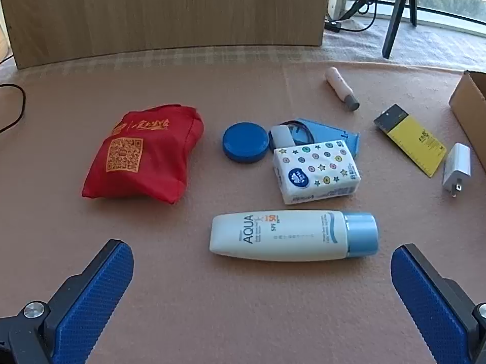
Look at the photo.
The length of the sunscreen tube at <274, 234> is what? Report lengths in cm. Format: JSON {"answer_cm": 14.4}
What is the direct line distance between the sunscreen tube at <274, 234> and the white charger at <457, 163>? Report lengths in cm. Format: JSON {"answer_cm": 22.1}
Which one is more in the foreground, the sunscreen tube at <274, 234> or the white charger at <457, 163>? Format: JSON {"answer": "sunscreen tube"}
